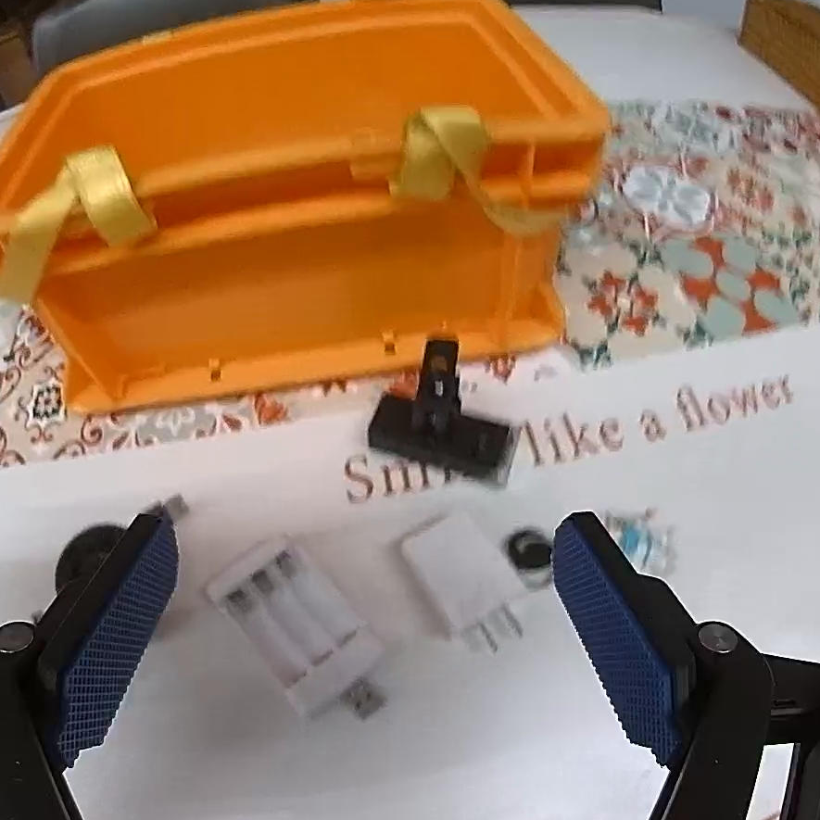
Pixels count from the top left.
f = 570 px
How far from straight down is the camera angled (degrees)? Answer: about 32°
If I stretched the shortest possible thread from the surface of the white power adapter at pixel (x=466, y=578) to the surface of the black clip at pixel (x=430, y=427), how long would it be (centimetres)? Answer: about 2.4 centimetres
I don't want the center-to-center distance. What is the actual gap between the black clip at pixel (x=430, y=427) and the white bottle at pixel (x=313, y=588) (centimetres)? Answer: about 6.3 centimetres
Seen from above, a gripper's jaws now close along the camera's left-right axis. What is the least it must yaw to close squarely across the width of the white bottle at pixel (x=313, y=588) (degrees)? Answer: about 38°
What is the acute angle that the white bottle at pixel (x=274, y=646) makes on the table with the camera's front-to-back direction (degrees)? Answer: about 40°
